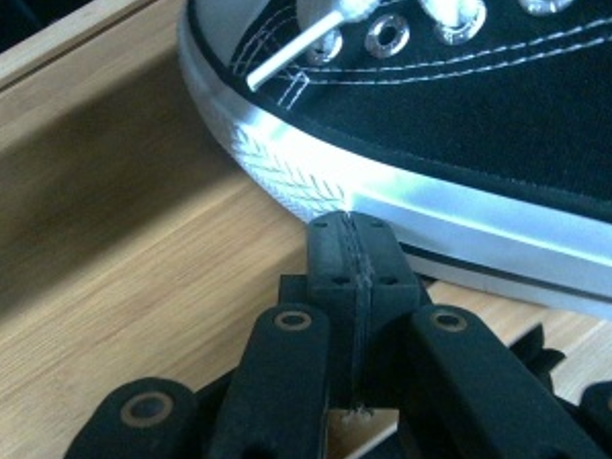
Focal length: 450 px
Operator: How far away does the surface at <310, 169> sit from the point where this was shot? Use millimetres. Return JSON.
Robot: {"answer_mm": 104}
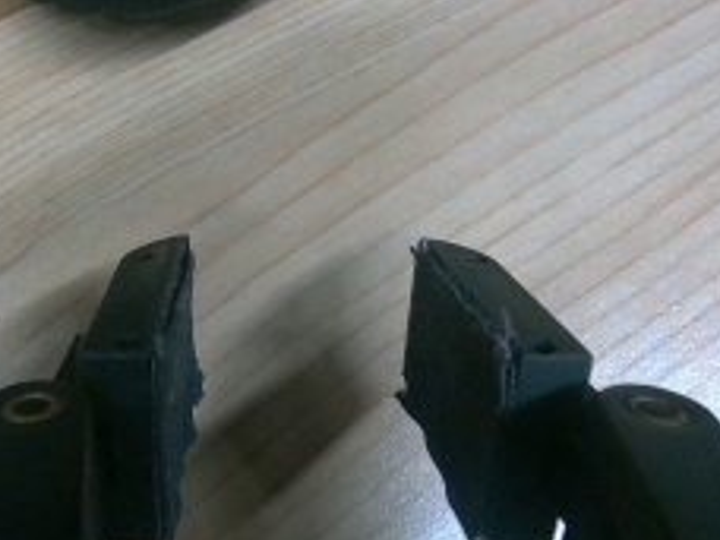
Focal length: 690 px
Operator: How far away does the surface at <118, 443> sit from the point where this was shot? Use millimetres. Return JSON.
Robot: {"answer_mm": 70}
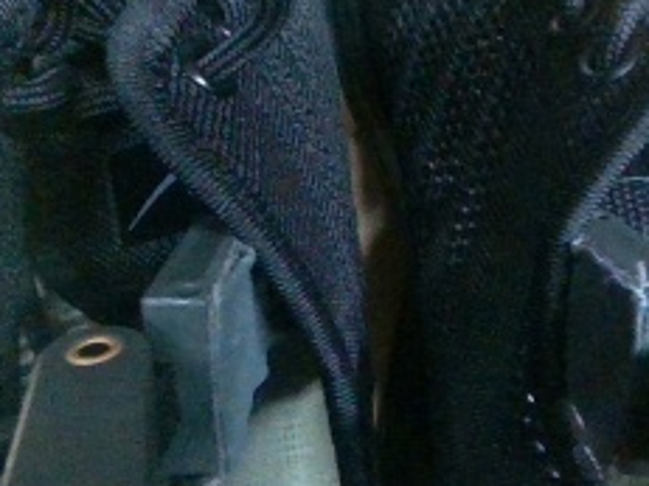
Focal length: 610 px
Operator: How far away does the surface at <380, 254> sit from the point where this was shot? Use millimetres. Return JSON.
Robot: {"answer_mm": 194}
